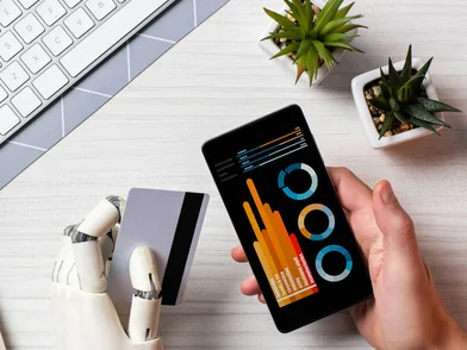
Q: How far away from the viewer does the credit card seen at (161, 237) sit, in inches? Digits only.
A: 29.5
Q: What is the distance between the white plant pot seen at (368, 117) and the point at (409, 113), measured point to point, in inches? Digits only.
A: 1.1
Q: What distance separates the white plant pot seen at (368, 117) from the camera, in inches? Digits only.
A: 30.5
